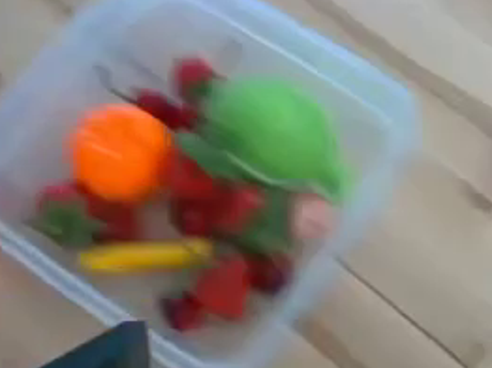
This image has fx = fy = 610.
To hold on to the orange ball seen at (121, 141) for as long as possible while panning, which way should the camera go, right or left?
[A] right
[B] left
B
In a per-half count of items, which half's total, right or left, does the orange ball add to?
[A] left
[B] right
A
